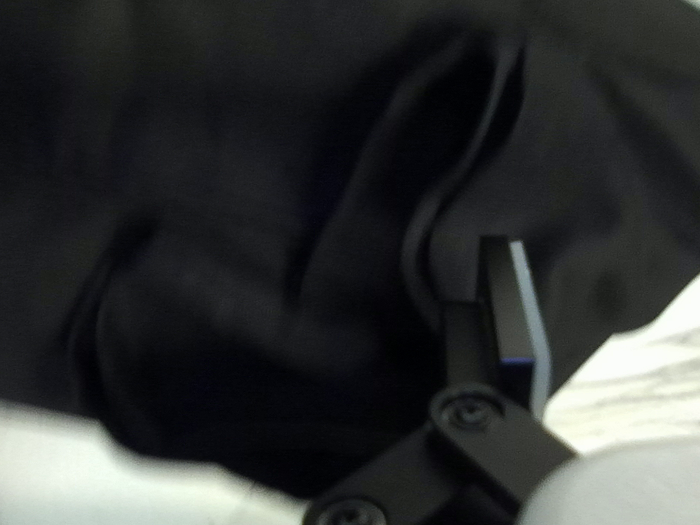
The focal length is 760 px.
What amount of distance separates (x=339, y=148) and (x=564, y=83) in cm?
6.3

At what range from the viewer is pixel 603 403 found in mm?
356

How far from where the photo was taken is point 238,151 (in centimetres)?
20.9

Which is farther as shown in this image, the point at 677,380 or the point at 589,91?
the point at 677,380

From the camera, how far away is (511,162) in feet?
0.69

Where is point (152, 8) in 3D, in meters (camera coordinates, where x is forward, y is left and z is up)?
(0.175, 0.043, 0.056)

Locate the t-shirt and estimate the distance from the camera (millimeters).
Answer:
(212, 128), 202 millimeters

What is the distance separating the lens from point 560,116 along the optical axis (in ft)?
0.69

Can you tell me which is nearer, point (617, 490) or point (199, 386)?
point (617, 490)

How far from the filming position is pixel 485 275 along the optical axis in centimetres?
13.0

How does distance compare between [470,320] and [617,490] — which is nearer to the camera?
[617,490]

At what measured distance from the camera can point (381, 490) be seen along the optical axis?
0.10 m

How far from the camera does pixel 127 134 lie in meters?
0.20

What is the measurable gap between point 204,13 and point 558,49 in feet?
0.30

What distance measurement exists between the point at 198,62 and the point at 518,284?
100 millimetres

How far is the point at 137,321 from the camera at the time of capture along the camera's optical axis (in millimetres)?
239

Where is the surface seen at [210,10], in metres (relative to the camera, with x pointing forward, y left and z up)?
(0.178, 0.031, 0.056)
